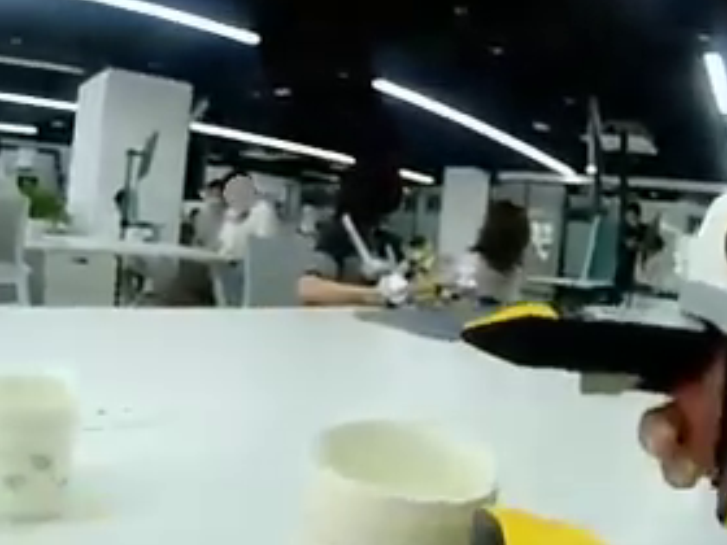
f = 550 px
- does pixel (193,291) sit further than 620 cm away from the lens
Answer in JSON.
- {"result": false}
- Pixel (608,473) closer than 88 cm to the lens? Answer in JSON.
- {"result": true}
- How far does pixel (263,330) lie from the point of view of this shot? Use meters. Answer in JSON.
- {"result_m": 1.045}
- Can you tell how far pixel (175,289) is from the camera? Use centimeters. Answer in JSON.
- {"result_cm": 392.2}
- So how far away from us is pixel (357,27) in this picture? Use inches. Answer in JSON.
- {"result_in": 157.1}
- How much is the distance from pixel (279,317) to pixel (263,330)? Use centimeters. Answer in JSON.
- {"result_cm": 18.9}
